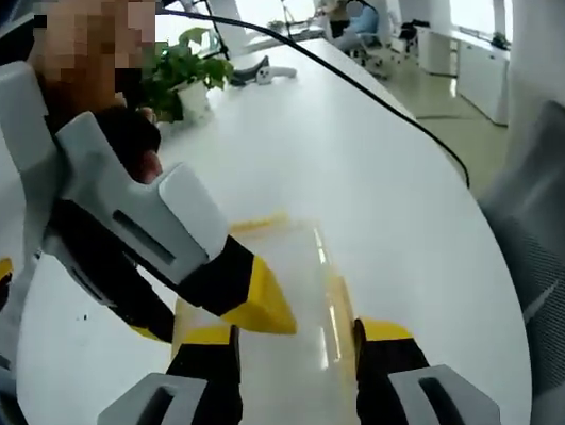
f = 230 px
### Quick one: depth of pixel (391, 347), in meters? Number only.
0.070

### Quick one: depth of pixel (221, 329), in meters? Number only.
0.089

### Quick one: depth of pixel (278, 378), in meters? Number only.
0.153

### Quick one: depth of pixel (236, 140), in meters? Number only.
0.429

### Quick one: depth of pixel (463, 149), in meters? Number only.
1.399

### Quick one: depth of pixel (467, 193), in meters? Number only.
0.217

